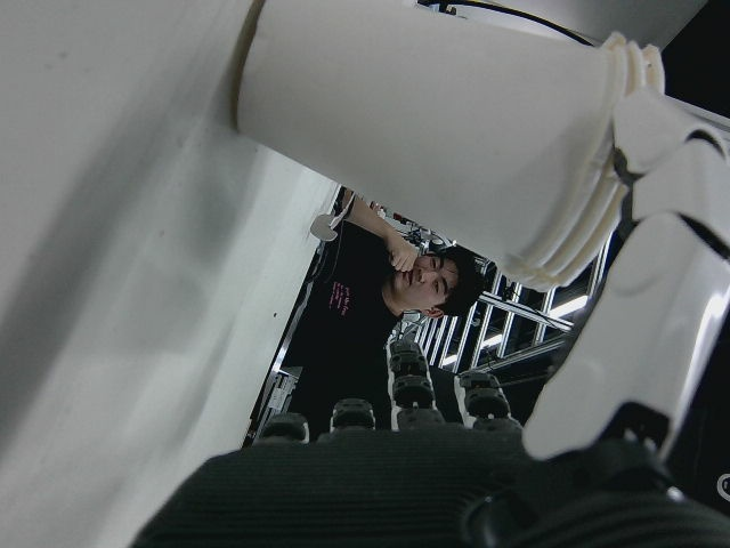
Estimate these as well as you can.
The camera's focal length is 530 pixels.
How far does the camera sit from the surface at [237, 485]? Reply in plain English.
The surface at [237, 485] lies at roughly 83 millimetres from the camera.
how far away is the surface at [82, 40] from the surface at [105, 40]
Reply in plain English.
The real-world distance between the surface at [105, 40] and the surface at [82, 40] is approximately 7 millimetres.
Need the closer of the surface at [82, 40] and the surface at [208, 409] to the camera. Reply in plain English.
Looking at the surface at [82, 40] and the surface at [208, 409], the camera sits closer to the surface at [82, 40].
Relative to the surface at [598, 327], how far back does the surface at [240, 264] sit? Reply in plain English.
The additional distance from the camera to the surface at [240, 264], beyond the surface at [598, 327], is 167 millimetres.
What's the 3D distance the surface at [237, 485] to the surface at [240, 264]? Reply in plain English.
Straight-line distance, the surface at [237, 485] to the surface at [240, 264]: 174 millimetres.
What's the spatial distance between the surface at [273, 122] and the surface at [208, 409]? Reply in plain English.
The straight-line distance between the surface at [273, 122] and the surface at [208, 409] is 185 millimetres.
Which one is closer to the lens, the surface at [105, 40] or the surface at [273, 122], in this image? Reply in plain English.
Comparing how far the surface at [105, 40] and the surface at [273, 122] are from the camera, the nearer is the surface at [105, 40].
